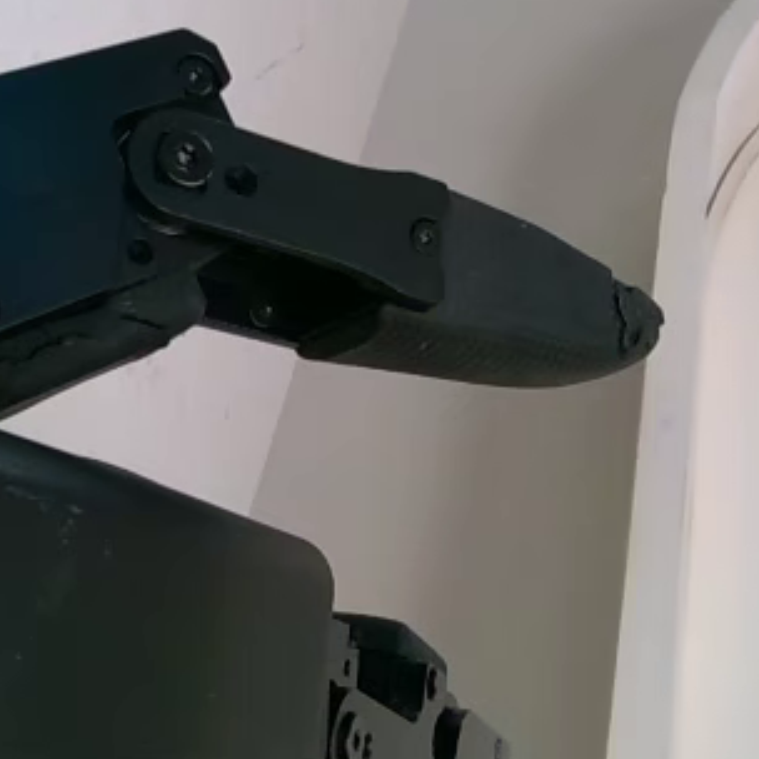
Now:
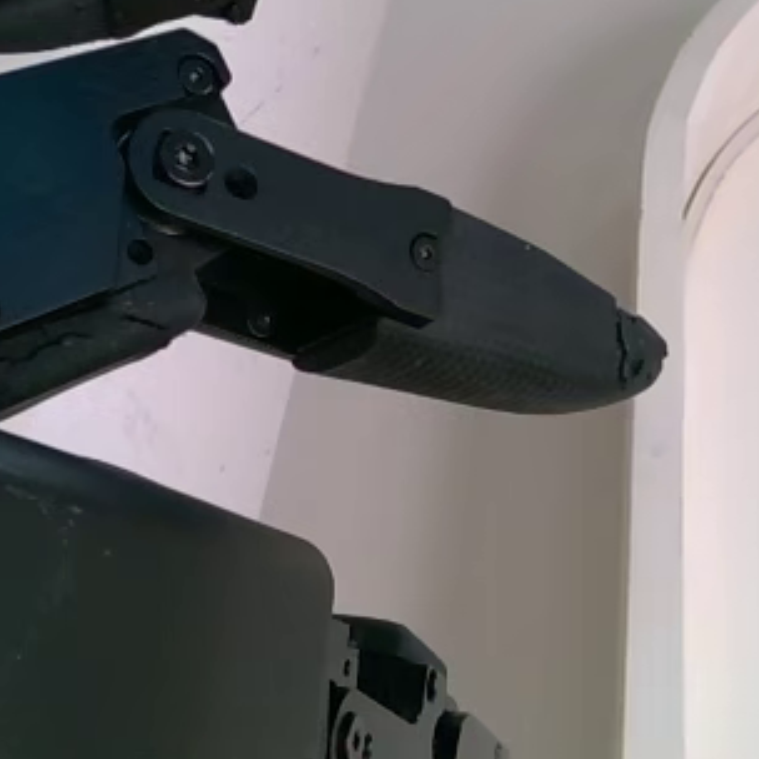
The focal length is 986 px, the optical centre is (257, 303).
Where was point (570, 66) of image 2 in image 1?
[607, 39]
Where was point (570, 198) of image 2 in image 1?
[599, 173]
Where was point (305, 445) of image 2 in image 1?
[319, 405]
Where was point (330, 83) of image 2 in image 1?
[355, 46]
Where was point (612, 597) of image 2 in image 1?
[612, 569]
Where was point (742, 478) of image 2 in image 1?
[751, 458]
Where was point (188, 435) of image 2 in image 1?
[190, 382]
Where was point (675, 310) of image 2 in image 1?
[687, 286]
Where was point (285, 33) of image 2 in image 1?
out of view
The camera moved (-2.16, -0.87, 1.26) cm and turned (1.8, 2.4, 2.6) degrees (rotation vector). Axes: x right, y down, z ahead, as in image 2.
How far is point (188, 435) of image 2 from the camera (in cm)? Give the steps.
Match in image 1: (190, 382)
Lens distortion: small
With the camera's turn undone = (190, 382) rotated by (-1.8, -2.4, -2.6) degrees = (152, 418)
Disparity in x = 152 - 188 = -36 px
Pixels from centre = 152 - 257 = -105 px
Depth = (focal length * move right - pixels from centre * move ahead) / disparity = (986 * (-2.16) - (-105) * 1.26) / (-36) = (-2129.76 - (-132.3)) / (-36) = -1997.46 / (-36) = 55.5 cm
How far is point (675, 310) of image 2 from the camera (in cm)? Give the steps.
Match in image 1: (687, 286)
Lens distortion: small
With the camera's turn undone = (687, 286) rotated by (-1.8, -2.4, -2.6) degrees = (638, 299)
Disparity in x = 638 - 675 = -37 px
Pixels from centre = 638 - 257 = 381 px
Depth = (focal length * move right - pixels from centre * move ahead) / disparity = (986 * (-2.16) - 381 * 1.26) / (-37) = (-2129.76 - 480.06) / (-37) = -2609.82 / (-37) = 70.5 cm
